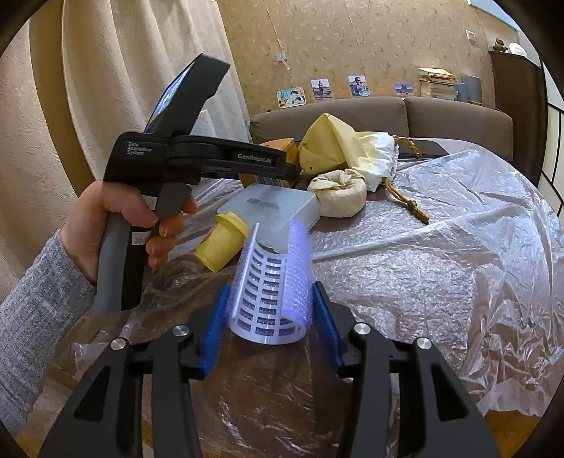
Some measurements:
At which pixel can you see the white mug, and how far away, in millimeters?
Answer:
No white mug in view
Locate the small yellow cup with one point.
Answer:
<223, 246>
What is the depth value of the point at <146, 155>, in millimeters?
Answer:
106
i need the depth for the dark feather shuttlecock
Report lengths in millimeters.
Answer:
No dark feather shuttlecock in view
